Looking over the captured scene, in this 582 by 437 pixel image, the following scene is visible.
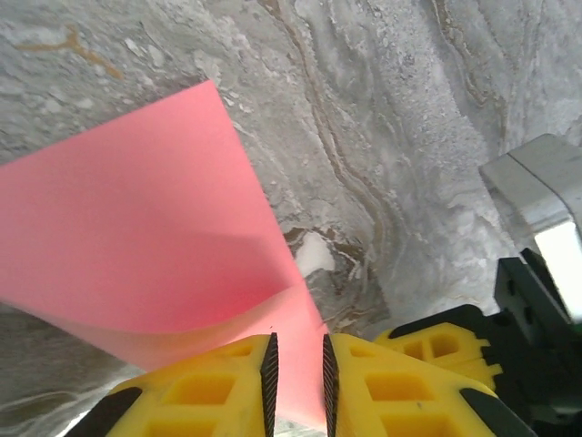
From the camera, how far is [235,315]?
120 millimetres

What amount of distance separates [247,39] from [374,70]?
0.066 m

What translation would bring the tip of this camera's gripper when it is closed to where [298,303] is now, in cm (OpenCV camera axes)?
(0.0, -0.3, 4.3)

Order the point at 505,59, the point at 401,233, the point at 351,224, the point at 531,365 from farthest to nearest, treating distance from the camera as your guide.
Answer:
1. the point at 505,59
2. the point at 401,233
3. the point at 351,224
4. the point at 531,365

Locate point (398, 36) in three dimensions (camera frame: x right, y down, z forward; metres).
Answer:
(0.049, -0.086, 0.167)

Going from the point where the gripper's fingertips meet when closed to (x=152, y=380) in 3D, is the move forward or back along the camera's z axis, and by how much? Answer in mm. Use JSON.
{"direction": "back", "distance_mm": 27}

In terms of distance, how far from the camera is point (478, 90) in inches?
8.89

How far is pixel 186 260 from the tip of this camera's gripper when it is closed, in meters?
0.043

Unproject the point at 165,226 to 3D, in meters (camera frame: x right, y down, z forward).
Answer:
(-0.037, 0.002, 0.101)

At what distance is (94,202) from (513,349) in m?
0.139

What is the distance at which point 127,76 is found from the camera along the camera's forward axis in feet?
0.300

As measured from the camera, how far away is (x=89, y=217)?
0.088m

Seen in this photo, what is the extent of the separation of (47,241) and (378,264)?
0.130 meters

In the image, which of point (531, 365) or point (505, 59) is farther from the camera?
point (505, 59)

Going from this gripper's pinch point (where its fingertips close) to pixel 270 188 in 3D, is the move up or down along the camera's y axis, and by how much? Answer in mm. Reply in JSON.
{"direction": "up", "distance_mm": 46}

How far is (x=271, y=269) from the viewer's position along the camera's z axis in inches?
5.01

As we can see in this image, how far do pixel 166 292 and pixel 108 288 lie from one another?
0.053ft

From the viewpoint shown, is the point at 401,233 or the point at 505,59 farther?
the point at 505,59

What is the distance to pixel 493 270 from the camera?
10.25 inches

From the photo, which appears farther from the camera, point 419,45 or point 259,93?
point 419,45

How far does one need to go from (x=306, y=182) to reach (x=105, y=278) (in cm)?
7.4

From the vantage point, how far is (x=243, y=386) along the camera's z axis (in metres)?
0.064

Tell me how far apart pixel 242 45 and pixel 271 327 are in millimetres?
96

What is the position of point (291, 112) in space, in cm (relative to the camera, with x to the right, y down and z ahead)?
(-0.1, -3.8, 12.8)

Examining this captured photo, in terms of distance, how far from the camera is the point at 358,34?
0.486 ft

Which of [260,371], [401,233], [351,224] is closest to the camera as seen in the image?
[260,371]

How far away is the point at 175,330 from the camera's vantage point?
10.6 centimetres
